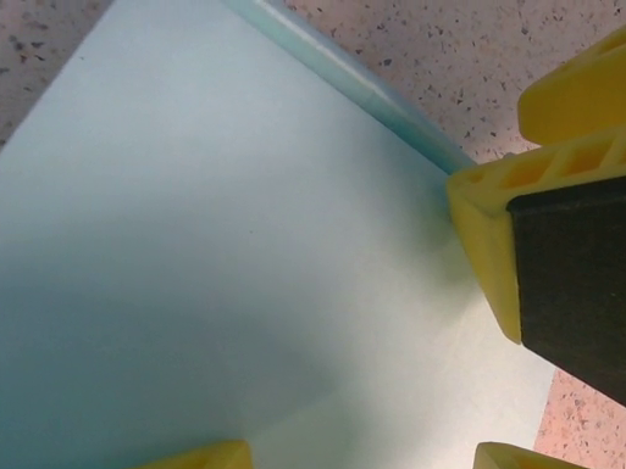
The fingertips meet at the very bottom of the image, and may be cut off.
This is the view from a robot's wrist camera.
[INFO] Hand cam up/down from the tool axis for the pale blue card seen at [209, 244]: Up.
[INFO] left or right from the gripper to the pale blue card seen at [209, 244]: Left.
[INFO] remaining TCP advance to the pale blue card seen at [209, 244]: 2.1 cm.
